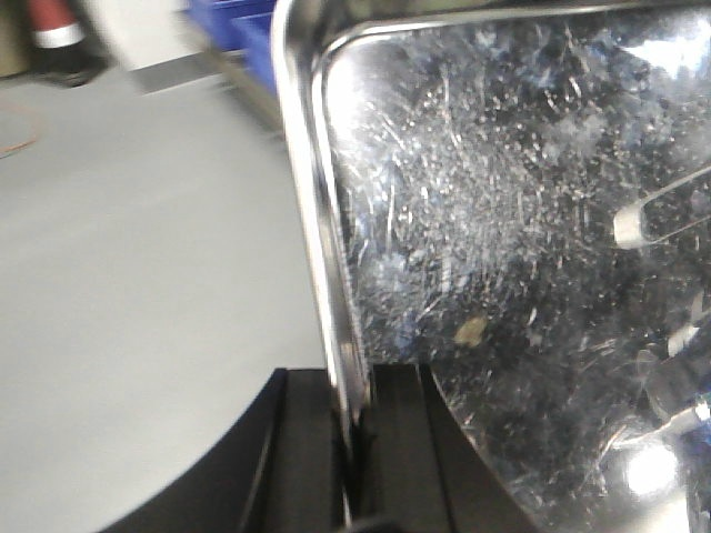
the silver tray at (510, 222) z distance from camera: 19.7 centimeters
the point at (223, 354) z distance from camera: 142.9 centimeters
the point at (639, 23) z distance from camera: 22.4 centimeters
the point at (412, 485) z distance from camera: 8.3 centimeters
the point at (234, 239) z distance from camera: 157.1 centimeters
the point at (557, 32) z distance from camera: 21.2 centimeters
